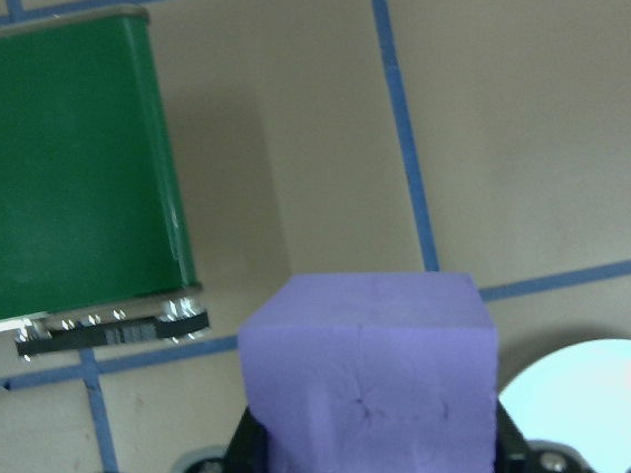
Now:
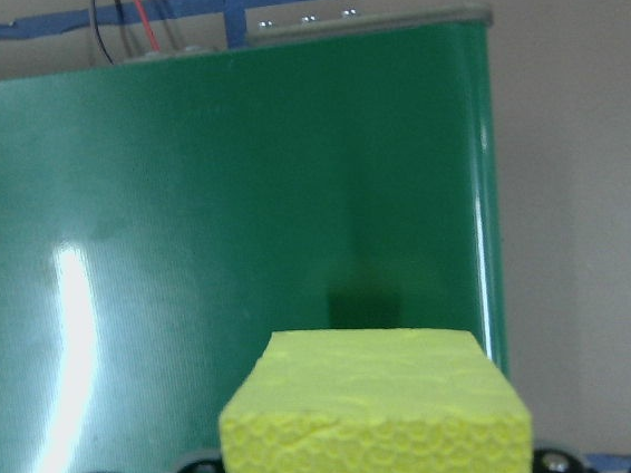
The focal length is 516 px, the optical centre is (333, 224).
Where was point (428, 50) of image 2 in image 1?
[98, 29]
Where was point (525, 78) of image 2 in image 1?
[227, 55]
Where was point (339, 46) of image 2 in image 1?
[41, 30]
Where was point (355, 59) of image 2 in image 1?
[52, 38]
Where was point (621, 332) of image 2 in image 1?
[320, 231]
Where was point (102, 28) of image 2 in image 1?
out of view
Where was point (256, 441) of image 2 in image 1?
moved
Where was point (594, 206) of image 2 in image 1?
[287, 141]
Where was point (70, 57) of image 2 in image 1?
out of view
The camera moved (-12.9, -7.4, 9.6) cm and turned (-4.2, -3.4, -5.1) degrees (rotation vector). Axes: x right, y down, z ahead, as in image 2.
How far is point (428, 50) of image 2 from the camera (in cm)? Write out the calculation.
In image 1: (98, 29)
Lens distortion: small
Without the rotation = (98, 29) rotated by (4.2, 3.4, 5.1) degrees = (147, -29)
Parallax in x = 147 - 428 = -281 px
Pixels from centre = 147 - 333 = -186 px
Depth = (focal length · move right - pixels from centre · move ahead) / parallax = (516 · (-12.9) - (-186) · 9.6) / (-281) = (-6656.4 - (-1785.6)) / (-281) = -4870.8 / (-281) = 17.3 cm
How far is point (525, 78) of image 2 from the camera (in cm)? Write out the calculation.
In image 1: (227, 55)
Lens distortion: small
Without the rotation = (227, 55) rotated by (4.2, 3.4, 5.1) degrees = (273, 6)
Parallax in x = 273 - 525 = -252 px
Pixels from centre = 273 - 333 = -60 px
Depth = (focal length · move right - pixels from centre · move ahead) / parallax = (516 · (-12.9) - (-60) · 9.6) / (-252) = (-6656.4 - (-576)) / (-252) = -6080.4 / (-252) = 24.1 cm
